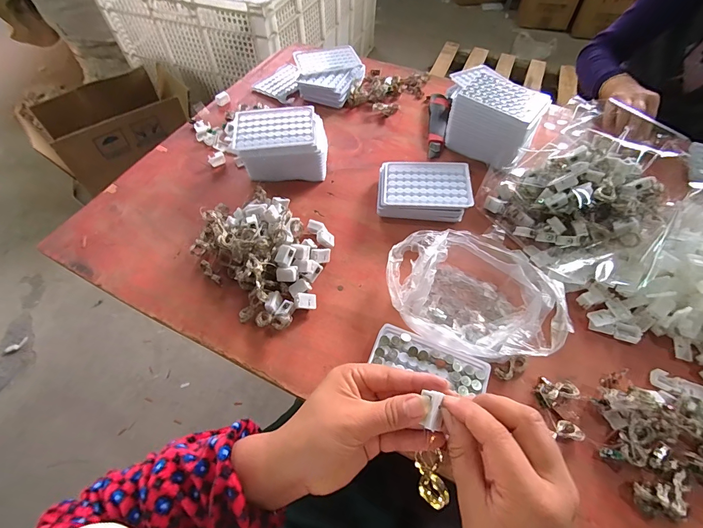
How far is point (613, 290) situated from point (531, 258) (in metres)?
0.108

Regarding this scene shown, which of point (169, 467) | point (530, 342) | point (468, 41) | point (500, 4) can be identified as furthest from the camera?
point (500, 4)

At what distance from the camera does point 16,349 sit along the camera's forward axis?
963 millimetres

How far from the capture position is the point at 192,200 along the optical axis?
0.569m

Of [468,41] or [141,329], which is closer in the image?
[141,329]

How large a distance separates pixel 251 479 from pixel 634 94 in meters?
0.818

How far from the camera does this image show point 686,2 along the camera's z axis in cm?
68.6

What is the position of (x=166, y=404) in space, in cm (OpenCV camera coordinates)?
(-48.1, 36.5, 90.4)

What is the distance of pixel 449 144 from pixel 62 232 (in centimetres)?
64.1

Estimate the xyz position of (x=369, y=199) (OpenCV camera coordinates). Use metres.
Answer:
(0.030, -0.106, 0.568)

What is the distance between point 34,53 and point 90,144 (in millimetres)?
1246

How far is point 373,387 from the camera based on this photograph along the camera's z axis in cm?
27.9

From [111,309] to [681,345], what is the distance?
1.276 metres

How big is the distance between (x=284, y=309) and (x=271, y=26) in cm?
96.9

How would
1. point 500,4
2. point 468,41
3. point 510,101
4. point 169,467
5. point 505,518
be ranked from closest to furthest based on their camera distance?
point 505,518 → point 169,467 → point 510,101 → point 468,41 → point 500,4

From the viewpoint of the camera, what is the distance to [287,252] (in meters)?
0.450

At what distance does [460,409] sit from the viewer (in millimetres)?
243

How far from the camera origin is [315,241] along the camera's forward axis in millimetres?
504

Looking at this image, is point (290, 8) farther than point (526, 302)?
Yes

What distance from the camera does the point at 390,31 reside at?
237.7cm

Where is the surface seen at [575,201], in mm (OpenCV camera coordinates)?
(315, -88, 489)

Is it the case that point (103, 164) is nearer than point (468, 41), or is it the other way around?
point (103, 164)

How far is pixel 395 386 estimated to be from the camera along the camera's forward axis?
10.81 inches
